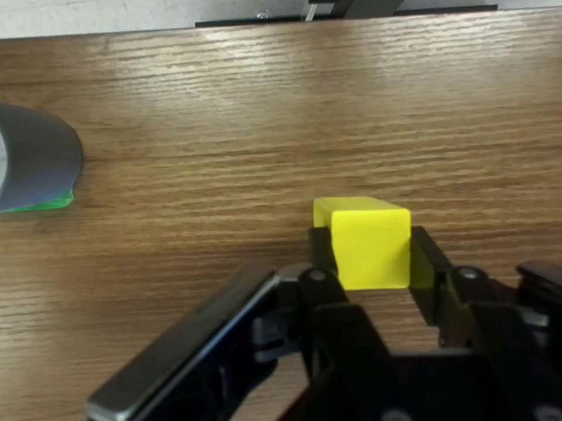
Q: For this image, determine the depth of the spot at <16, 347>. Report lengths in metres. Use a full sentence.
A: The spot at <16, 347> lies at roughly 0.232 metres from the camera.
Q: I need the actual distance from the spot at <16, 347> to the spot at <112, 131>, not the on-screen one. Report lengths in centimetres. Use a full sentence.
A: Taking depth into account, the spot at <16, 347> and the spot at <112, 131> are 12.5 centimetres apart.
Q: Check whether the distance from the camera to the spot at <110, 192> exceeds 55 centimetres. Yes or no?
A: no
